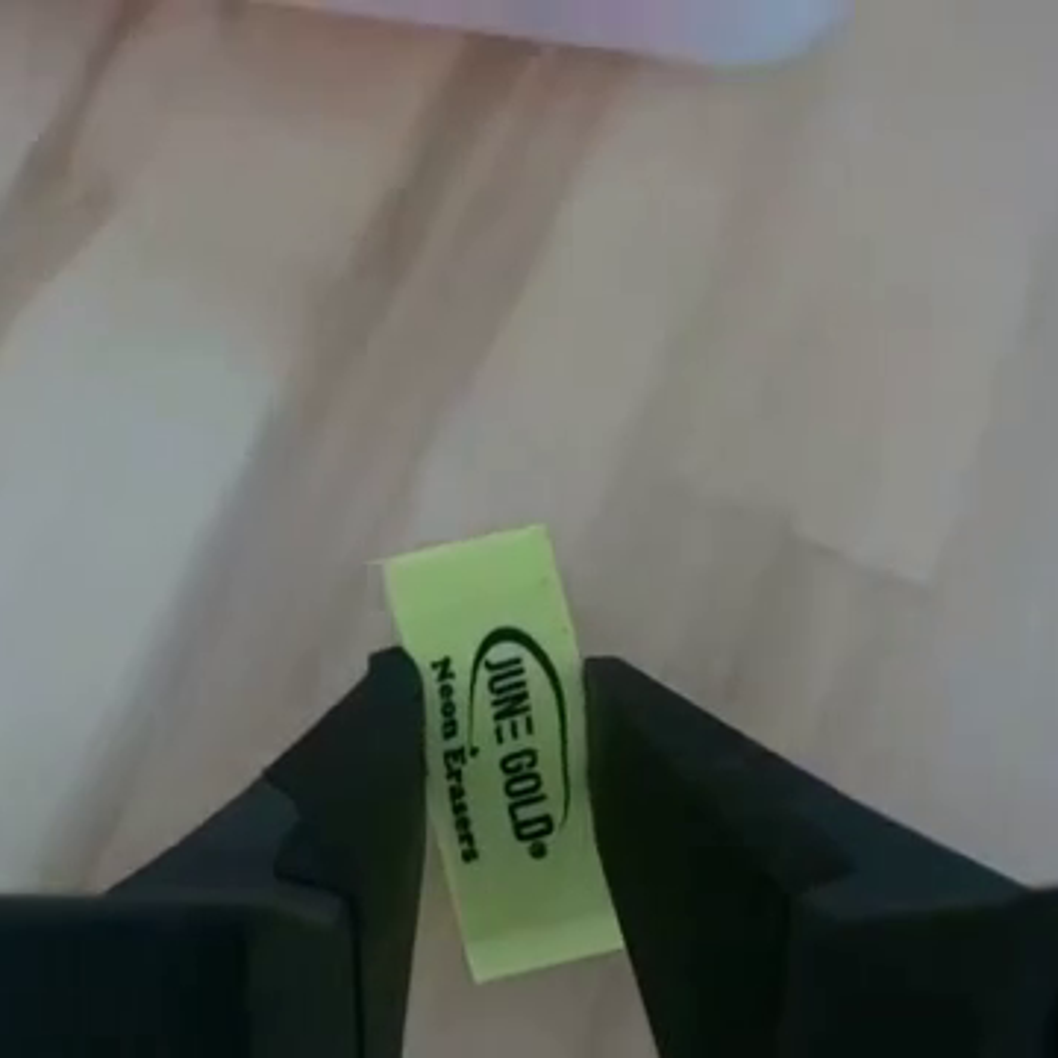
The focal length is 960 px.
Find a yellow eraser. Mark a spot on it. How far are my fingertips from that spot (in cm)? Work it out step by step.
Where the fingertips would meet: pixel (510, 704), depth ≈ 11.0 cm
Yellow eraser: pixel (501, 747), depth ≈ 10.5 cm
Ahead = object depth - fingertip depth = 10.5 - 11.0 = -0.5 cm
Right of the fingertips ≈ -0.1 cm
Down from the fingertips ≈ 0.4 cm
Total distance = √(ahead² + right² + down²) = √((-0.5)² + (-0.1)² + 0.4²) = 0.6 cm
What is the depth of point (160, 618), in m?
0.120
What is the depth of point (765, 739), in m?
0.121
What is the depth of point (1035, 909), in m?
0.038
